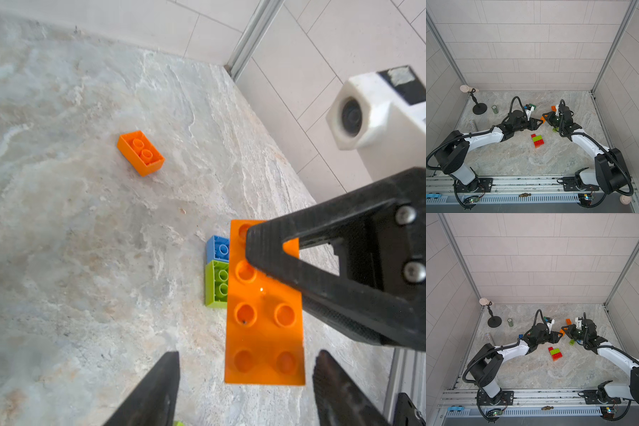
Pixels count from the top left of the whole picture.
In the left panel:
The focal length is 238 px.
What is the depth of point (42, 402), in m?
0.167
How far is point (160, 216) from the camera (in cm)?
29.1
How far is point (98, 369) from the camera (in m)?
0.194
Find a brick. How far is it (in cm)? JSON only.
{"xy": [264, 331], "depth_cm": 9.5}
